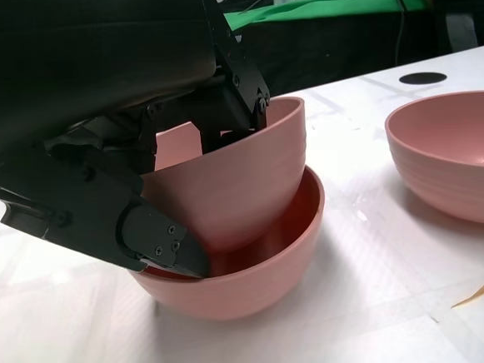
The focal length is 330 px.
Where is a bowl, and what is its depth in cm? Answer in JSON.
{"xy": [255, 275], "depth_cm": 13.9}
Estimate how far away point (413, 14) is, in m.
0.739
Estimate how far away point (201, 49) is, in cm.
8.9
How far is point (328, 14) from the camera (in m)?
0.736
